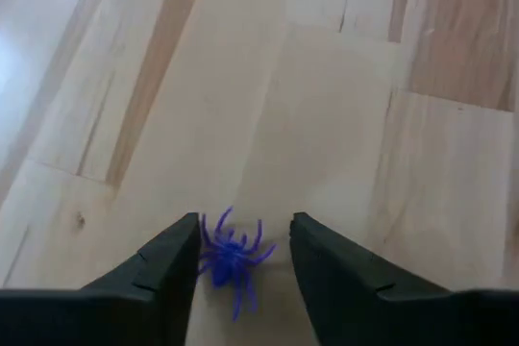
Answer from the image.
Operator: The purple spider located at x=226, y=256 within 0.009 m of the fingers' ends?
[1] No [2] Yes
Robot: 1
